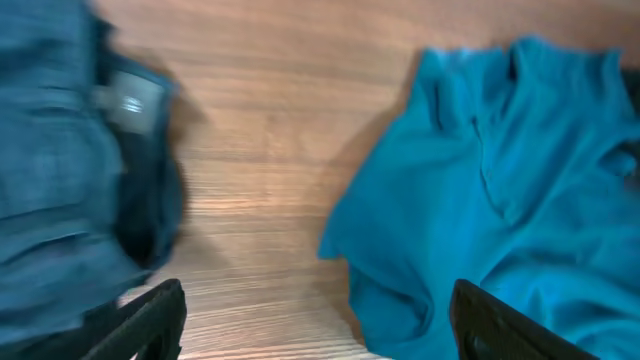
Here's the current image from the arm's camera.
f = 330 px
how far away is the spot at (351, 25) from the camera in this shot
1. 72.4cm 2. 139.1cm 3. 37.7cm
3
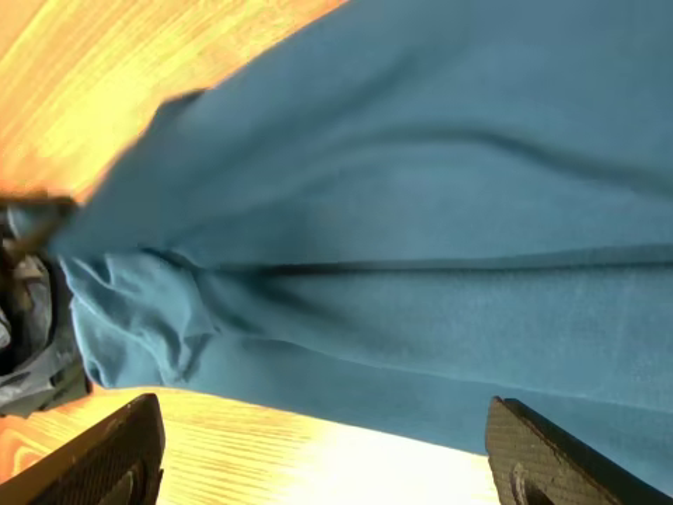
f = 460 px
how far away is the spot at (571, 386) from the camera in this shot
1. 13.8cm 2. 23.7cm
2
